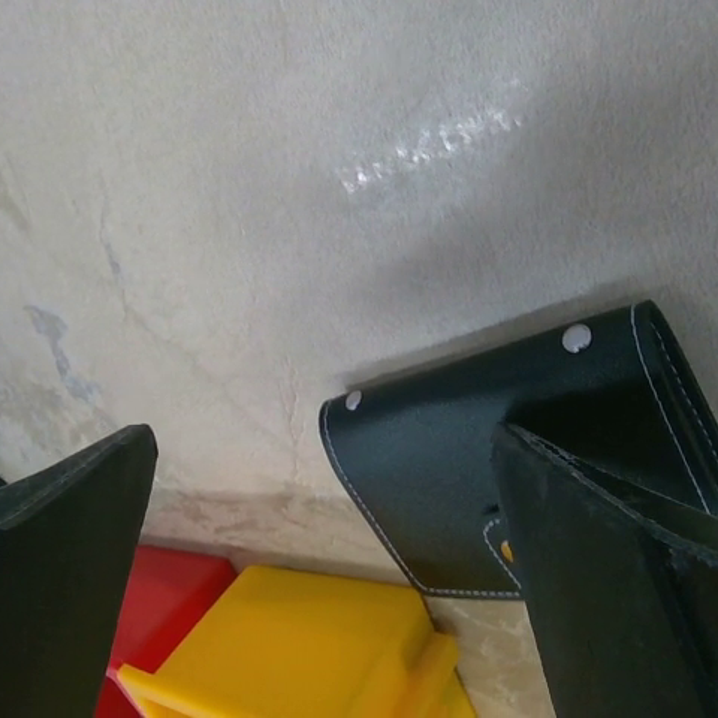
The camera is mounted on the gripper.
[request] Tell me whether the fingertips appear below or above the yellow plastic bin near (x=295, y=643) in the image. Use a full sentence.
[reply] In the image, the fingertips are above the yellow plastic bin near (x=295, y=643).
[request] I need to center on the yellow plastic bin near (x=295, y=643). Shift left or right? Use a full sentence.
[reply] Relative to the end effector, the yellow plastic bin near (x=295, y=643) falls on the left.
